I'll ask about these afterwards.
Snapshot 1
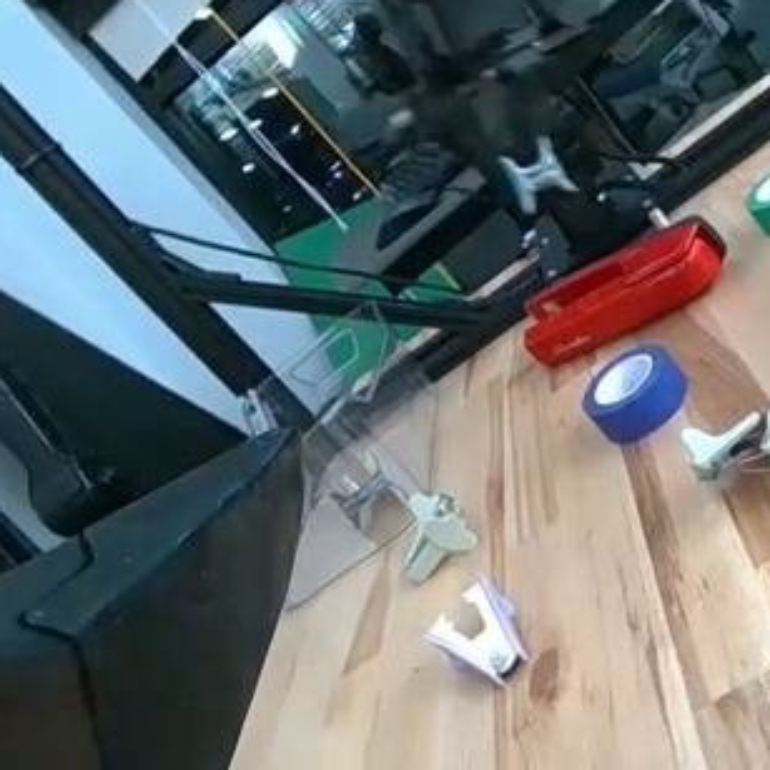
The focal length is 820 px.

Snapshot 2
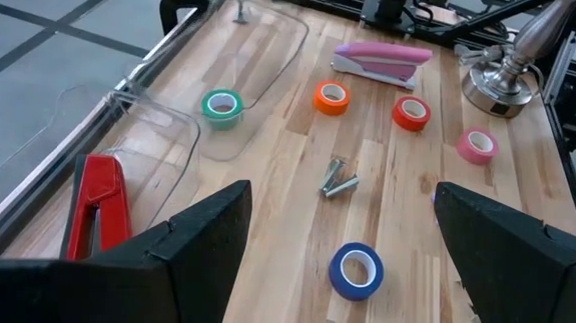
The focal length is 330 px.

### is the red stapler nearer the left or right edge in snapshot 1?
right

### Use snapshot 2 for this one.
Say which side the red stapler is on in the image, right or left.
left

